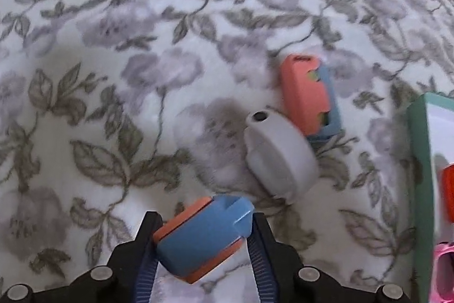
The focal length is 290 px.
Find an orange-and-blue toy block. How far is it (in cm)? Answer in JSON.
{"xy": [201, 237], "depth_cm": 9.3}
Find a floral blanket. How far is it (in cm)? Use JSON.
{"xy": [10, 104], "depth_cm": 21.9}
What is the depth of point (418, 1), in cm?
28.5
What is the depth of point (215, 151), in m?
0.21
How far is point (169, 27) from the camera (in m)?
0.25
